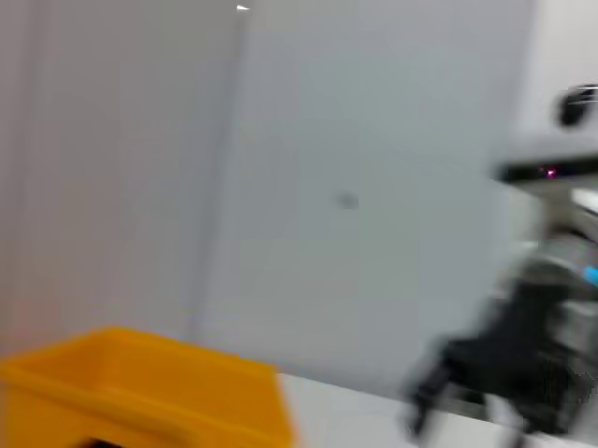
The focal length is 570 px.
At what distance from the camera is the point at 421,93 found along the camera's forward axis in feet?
2.50

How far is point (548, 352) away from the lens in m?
0.33

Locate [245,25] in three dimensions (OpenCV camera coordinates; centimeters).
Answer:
(-6.3, -26.5, 75.5)

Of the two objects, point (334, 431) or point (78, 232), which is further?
point (334, 431)

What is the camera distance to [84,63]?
1.565ft

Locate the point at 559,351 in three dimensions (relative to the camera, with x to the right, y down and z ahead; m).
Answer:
(0.150, 0.071, 0.325)

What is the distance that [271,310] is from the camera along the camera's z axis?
2.760ft

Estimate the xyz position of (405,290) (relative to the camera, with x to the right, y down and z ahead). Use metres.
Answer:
(0.158, 0.090, 0.795)

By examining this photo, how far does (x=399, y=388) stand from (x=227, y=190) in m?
0.37

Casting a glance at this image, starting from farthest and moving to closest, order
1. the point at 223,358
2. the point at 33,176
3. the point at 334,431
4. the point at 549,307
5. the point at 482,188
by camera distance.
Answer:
1. the point at 482,188
2. the point at 334,431
3. the point at 223,358
4. the point at 33,176
5. the point at 549,307

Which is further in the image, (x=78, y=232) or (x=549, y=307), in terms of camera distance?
(x=78, y=232)

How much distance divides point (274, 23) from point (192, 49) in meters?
0.21

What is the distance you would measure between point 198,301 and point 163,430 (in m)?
0.38

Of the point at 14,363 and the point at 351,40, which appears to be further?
the point at 351,40

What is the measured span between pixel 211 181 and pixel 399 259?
279mm

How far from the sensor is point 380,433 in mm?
675

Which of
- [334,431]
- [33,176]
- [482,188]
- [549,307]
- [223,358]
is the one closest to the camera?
[549,307]

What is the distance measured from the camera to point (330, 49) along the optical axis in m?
0.79

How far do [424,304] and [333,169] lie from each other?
0.23 meters

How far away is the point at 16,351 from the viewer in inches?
18.39

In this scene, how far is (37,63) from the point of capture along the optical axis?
43.7cm

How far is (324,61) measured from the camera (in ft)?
2.59

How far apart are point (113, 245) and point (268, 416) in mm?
224
